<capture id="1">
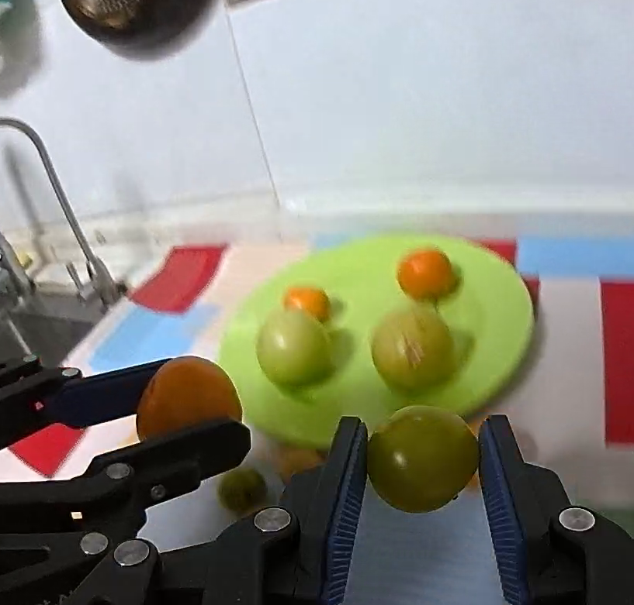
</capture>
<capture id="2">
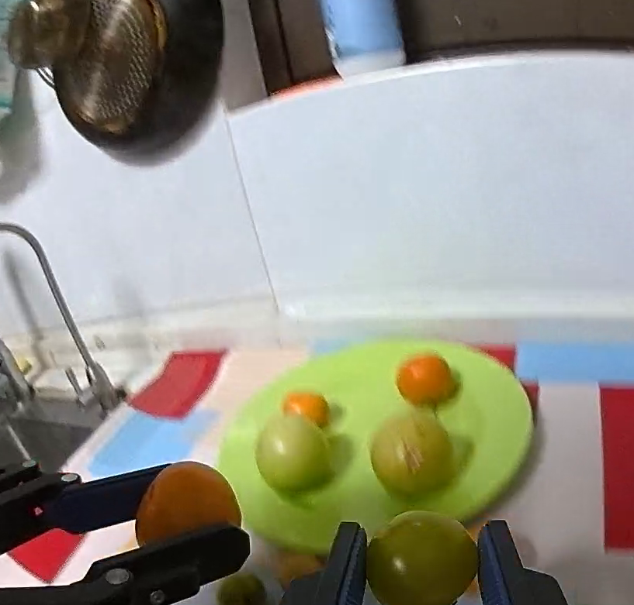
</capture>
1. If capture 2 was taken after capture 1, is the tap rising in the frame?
no
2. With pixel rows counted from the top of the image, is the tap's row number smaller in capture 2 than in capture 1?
no
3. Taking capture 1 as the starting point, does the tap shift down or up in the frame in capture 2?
down
